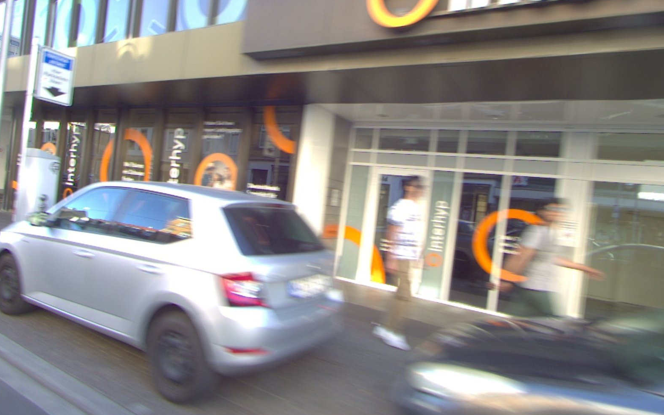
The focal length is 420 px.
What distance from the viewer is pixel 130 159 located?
32.0 feet

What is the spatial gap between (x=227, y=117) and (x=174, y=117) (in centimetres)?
136

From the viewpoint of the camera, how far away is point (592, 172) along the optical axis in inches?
250

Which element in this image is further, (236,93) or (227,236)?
(236,93)

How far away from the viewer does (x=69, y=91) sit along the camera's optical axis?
6.28 meters

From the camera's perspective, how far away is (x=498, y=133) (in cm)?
725

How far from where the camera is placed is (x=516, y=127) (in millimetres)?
6840

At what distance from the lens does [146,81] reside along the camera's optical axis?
22.2 feet

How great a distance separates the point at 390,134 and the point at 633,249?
668cm

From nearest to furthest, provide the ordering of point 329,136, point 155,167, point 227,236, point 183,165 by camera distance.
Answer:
point 227,236 < point 329,136 < point 155,167 < point 183,165

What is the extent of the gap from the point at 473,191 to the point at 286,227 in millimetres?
16777

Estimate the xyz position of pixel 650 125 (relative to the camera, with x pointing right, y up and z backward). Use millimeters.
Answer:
(4415, 1090, -6046)

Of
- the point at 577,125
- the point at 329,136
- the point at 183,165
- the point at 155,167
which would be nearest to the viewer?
the point at 577,125

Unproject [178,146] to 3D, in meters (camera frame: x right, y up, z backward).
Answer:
(-3.22, 1.23, -8.67)

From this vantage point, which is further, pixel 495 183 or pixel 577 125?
pixel 495 183

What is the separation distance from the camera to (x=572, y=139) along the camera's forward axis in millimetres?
6501

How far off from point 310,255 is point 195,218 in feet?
2.99

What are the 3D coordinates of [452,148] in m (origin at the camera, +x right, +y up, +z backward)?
(2.49, 1.18, -8.81)

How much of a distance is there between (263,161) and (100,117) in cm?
436

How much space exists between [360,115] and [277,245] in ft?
15.7

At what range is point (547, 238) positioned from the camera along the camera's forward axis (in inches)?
168

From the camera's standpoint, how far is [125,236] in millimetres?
3330
